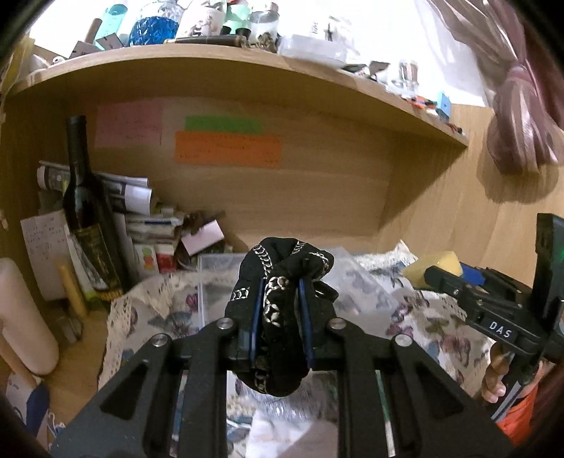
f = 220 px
- How far away from the viewer does the surface at (254, 308) sit?
- That's 90 mm.
- How far away from the viewer does the surface at (439, 188) sit?
- That's 381 mm.
- How far away from the viewer does the surface at (365, 315) sit?
- That's 244 mm.
- How far away from the viewer does the surface at (162, 266) sit?
- That's 312 mm.
- How far away from the viewer does the surface at (113, 252) sit?
- That's 222 mm.
- How far away from the viewer does the surface at (223, 95) sit?
- That's 311 mm.
- What's the depth of the surface at (304, 129) in this frame?
- I'd estimate 407 mm.
- Measure the straight-line distance from the surface at (365, 315) to the surface at (162, 266).
- Around 311 mm.
